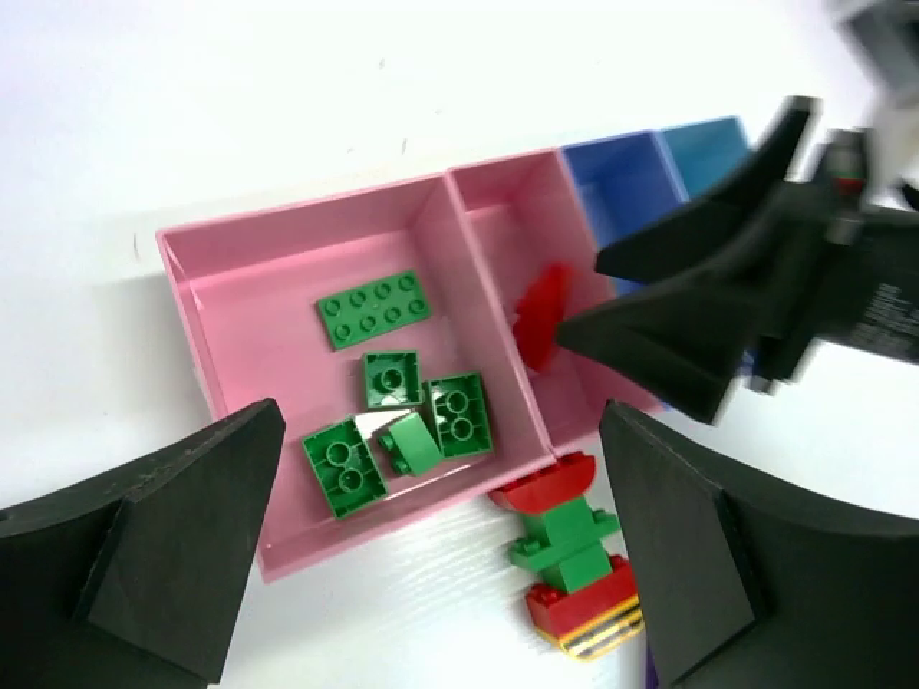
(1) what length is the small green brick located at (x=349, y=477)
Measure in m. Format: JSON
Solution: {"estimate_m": 0.048}
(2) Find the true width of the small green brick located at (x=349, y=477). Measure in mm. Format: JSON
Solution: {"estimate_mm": 32}
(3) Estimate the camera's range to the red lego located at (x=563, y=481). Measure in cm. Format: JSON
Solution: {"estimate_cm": 33.5}
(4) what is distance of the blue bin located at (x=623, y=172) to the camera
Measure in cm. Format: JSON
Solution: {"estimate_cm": 39.0}
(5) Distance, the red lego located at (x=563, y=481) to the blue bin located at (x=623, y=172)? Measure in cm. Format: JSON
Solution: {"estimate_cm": 21.5}
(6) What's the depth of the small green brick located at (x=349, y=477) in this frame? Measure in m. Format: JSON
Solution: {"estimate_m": 0.311}
